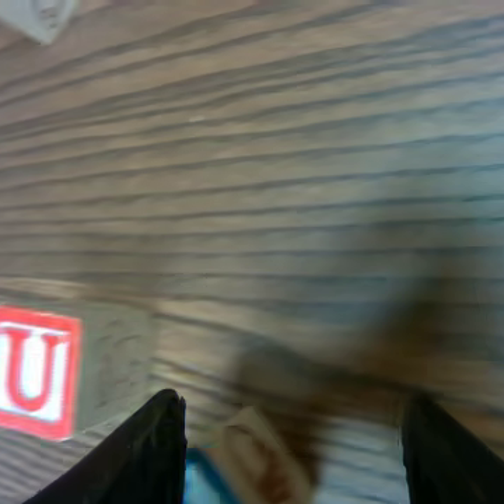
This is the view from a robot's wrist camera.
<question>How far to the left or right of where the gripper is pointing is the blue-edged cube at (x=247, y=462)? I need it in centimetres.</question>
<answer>1.3 cm left, roughly.</answer>
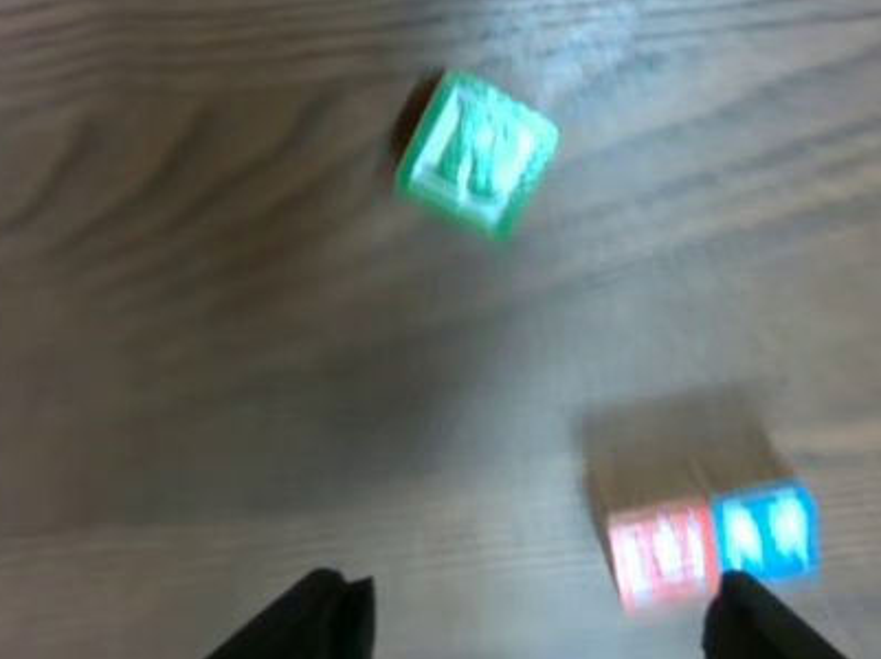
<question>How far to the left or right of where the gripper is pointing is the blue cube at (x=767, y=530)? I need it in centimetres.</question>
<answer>7.4 cm right, roughly.</answer>
